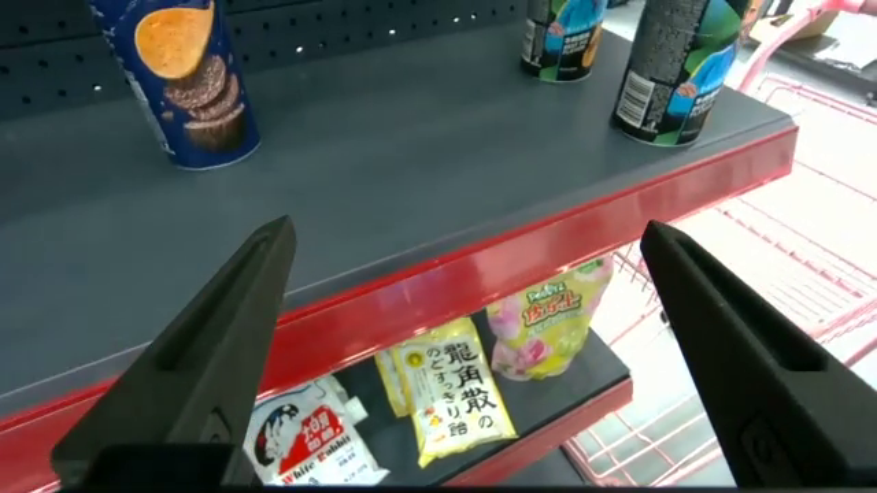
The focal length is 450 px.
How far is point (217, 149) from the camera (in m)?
0.309
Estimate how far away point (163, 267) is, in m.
0.248
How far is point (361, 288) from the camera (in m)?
0.237
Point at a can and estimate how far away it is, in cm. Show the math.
Pixel: (166, 36)
Edges: (136, 94), (230, 49)
Span in pixels = sqrt((230 - 136)^2 + (94 - 49)^2) = 104 px
Physical span: about 6.4 cm
Depth = focal length * physical span / span in pixels = 450 * 6.4 / 104 = 27.7 cm
